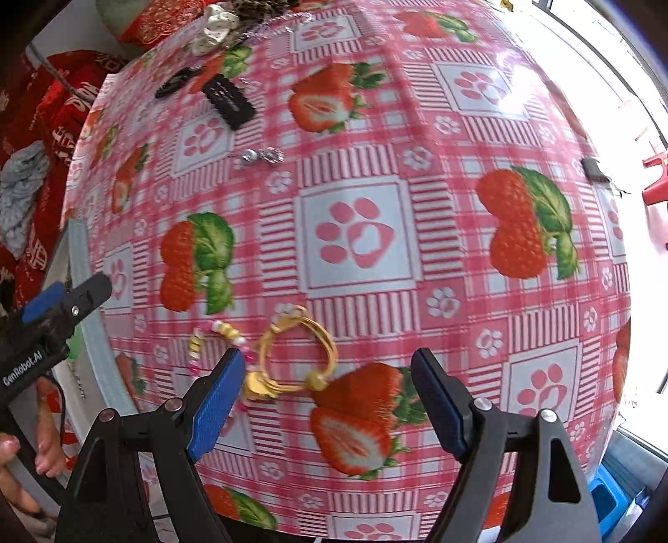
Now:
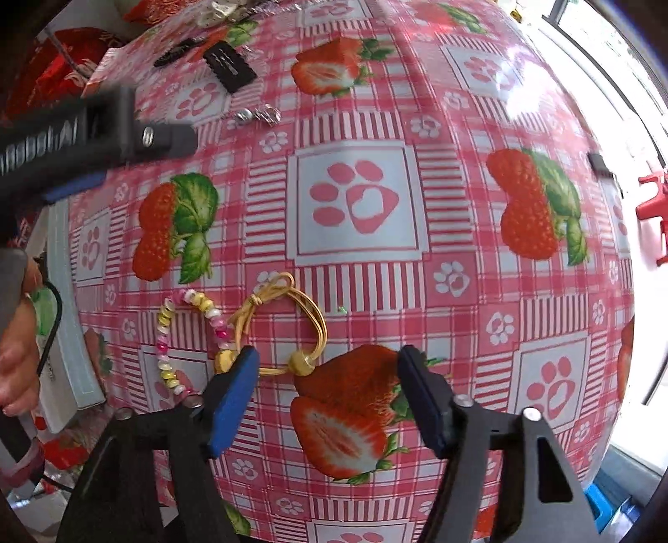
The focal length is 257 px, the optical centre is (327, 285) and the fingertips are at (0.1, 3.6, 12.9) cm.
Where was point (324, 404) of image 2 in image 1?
[338, 413]
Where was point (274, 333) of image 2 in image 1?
[292, 355]
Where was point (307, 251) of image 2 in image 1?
[317, 285]
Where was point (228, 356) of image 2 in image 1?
[254, 377]
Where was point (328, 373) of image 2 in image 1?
[340, 388]
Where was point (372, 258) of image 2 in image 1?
[372, 290]
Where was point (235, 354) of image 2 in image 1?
[260, 374]
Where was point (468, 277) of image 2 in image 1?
[458, 301]
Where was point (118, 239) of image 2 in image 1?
[143, 273]
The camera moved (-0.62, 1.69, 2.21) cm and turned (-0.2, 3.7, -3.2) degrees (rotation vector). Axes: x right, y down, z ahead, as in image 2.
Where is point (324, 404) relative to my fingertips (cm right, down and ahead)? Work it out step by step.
Match in image 1: (338, 413)
Lens distortion: too large to triangulate
Depth by eye ≈ 12.8 cm
Right of the camera ≈ -0.1 cm
Down from the camera ≈ 6.5 cm
Offset = (right, down, depth) − fingertips = (-0.1, 6.5, 12.8) − (0.1, 3.6, 12.9) = (-0.2, 2.9, -0.1) cm
Between the fingers? no
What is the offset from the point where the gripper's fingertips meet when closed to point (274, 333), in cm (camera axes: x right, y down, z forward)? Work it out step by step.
Match in image 1: (292, 355)
Lens distortion: too large to triangulate
Depth by eye ≈ 13.6 cm
Right of the camera = (x − centre x) × depth ÷ focal length = (274 − 327) × 13.6 ÷ 257 = -2.8 cm
Down from the camera = (y − centre y) × depth ÷ focal length = (333 − 285) × 13.6 ÷ 257 = 2.5 cm
Offset = (right, down, depth) − fingertips = (-2.8, 2.5, 13.6) − (0.1, 3.6, 12.9) = (-2.9, -1.1, 0.7) cm
Between the fingers? maybe
